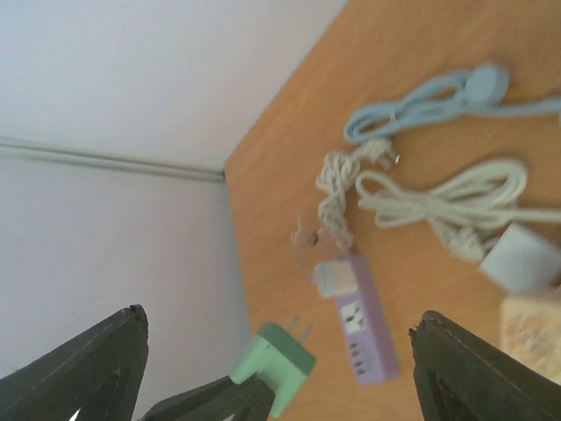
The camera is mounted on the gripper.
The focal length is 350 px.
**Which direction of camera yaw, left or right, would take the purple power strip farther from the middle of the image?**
Left.

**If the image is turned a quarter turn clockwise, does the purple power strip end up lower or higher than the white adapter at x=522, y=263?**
Higher.

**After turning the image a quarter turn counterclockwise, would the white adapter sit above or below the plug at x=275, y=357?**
Above.

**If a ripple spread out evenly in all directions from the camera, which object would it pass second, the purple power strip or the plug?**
The purple power strip.

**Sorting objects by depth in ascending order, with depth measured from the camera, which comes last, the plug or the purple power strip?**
The purple power strip.

